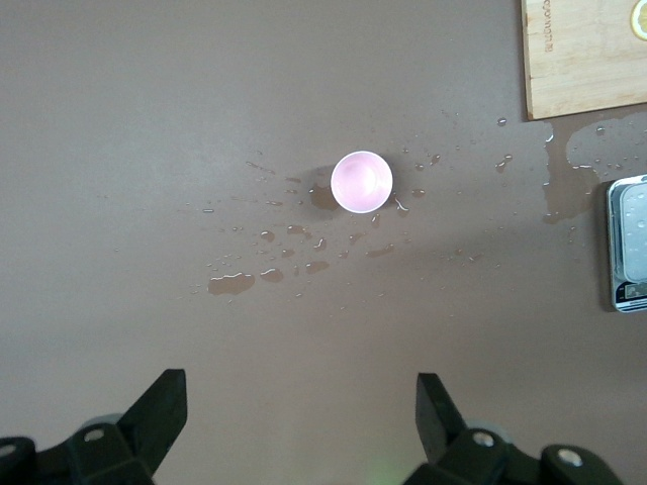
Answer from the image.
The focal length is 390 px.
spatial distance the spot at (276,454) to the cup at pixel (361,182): 477mm.
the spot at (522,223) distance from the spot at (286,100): 390mm.
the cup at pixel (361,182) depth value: 520mm.
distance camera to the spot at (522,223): 584mm.
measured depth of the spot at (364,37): 534mm.
